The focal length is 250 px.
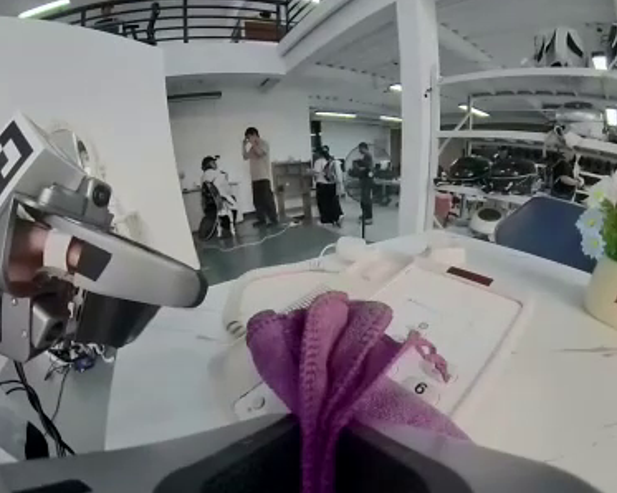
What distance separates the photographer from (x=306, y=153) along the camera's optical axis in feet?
16.102

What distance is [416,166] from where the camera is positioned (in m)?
1.991

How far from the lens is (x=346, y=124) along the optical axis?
483.3cm

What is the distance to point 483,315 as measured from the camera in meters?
0.143

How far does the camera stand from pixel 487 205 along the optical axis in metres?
1.832

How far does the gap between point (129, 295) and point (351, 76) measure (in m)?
5.140

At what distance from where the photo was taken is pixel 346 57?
11.259ft

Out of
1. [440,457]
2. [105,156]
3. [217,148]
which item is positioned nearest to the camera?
[440,457]

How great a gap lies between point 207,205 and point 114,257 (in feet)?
13.121

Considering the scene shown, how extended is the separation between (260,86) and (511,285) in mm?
5081

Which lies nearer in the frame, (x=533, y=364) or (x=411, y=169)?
(x=533, y=364)

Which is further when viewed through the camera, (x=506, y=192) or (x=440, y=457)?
(x=506, y=192)

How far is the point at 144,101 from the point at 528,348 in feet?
8.361

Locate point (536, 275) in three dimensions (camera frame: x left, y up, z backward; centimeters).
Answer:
(-38.6, -3.4, -33.0)

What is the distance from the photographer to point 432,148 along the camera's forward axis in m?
1.955

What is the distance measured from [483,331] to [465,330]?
12 mm

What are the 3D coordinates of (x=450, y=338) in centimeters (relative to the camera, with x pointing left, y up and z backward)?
(-8.9, -5.5, -13.5)

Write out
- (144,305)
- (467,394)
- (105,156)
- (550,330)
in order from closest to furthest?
(467,394), (144,305), (550,330), (105,156)

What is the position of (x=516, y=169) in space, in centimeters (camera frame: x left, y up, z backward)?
(-141.6, 58.8, -141.8)

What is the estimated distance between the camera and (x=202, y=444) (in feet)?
0.202

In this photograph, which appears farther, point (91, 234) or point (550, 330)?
point (550, 330)

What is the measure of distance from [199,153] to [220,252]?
2.063 metres

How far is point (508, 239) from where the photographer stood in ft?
2.901
